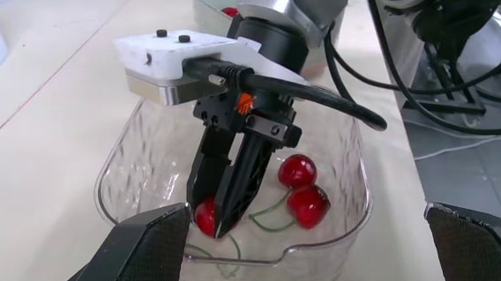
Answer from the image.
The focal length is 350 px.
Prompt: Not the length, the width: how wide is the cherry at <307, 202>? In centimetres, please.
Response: In reality, the cherry at <307, 202> is 2.9 cm wide.

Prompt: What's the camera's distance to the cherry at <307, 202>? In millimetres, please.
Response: Measured from the camera, the cherry at <307, 202> is 254 mm away.

